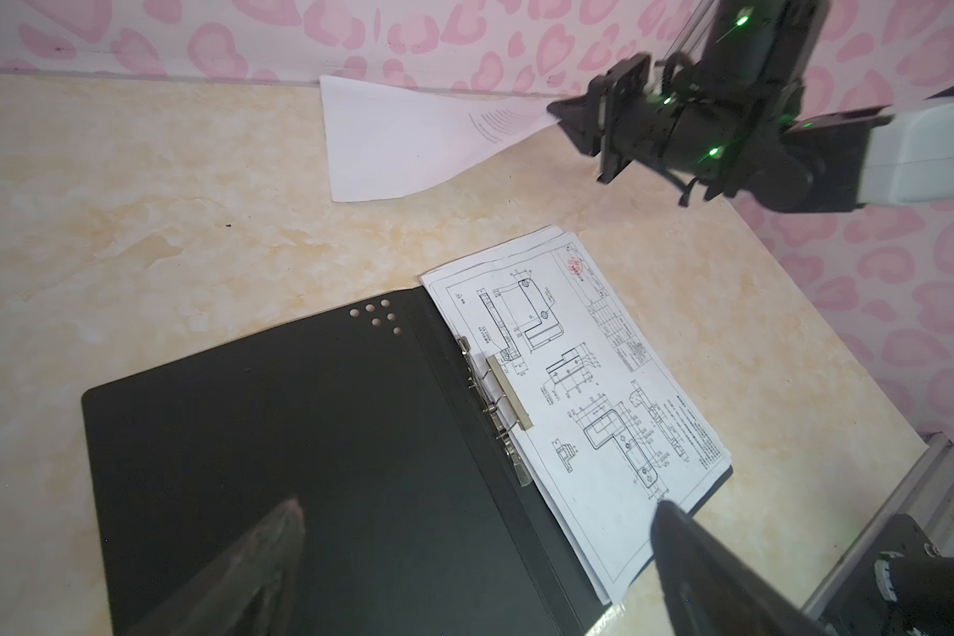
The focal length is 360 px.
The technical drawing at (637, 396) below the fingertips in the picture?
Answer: No.
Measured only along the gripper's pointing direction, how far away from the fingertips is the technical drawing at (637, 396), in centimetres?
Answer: The forward distance from the fingertips along the gripper's axis to the technical drawing at (637, 396) is 24.1 centimetres.
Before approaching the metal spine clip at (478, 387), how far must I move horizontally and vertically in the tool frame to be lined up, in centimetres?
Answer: In the end effector's frame, pointing the fingers straight at the metal spine clip at (478, 387) calls for a shift of 0.7 centimetres to the right and 11.2 centimetres down.
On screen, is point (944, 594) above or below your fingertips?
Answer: Point (944, 594) appears below the fingertips in the image.
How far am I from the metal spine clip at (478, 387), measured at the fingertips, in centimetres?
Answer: The gap from the gripper tips to the metal spine clip at (478, 387) is around 23.2 centimetres.
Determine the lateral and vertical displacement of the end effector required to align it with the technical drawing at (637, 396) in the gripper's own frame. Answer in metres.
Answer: To line the gripper up with the technical drawing at (637, 396) in its own frame, it should move 0.177 metres to the right and 0.153 metres down.
